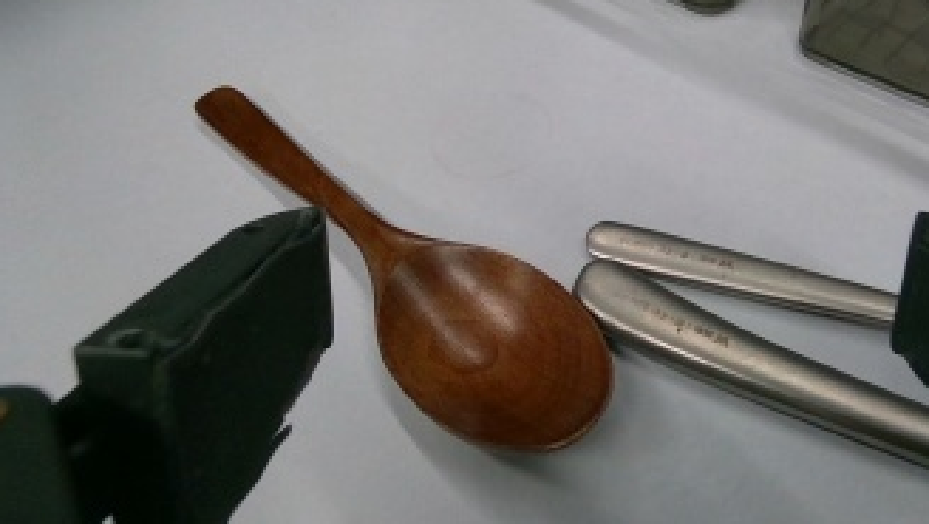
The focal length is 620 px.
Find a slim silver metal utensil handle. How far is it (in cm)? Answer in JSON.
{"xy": [647, 318], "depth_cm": 14.3}
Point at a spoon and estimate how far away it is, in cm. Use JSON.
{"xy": [494, 346], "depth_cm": 12.6}
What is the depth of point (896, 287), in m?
0.145
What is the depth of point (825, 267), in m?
0.152
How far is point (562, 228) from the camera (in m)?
0.170
